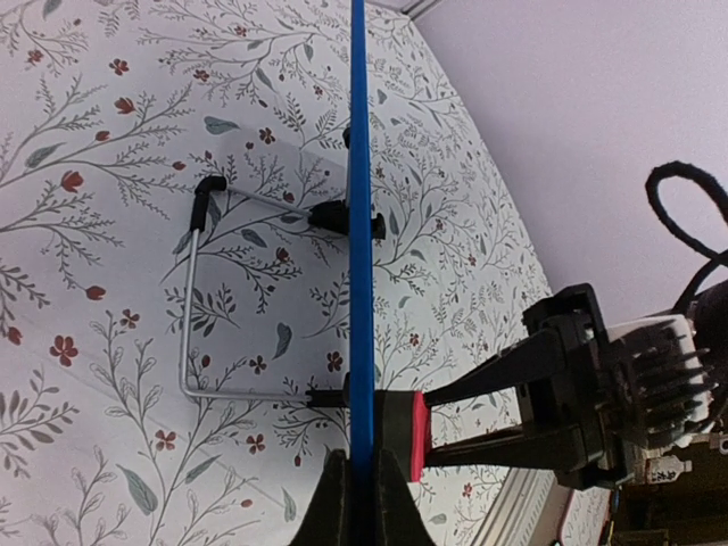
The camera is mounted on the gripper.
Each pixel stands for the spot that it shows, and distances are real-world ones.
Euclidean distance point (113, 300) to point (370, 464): 191 mm.
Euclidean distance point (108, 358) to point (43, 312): 47 mm.
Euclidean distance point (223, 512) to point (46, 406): 125 mm.
